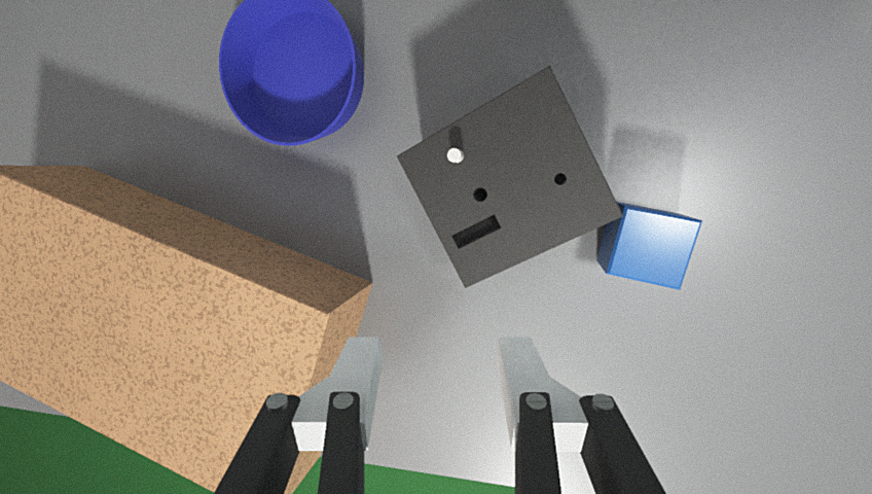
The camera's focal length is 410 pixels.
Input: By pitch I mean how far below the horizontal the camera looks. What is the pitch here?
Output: 73°
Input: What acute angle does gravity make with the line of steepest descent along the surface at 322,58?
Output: 90°
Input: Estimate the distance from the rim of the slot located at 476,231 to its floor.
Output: 0.011 m
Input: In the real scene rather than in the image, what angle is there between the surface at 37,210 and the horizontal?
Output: 0°
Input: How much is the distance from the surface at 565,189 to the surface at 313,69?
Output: 0.177 m
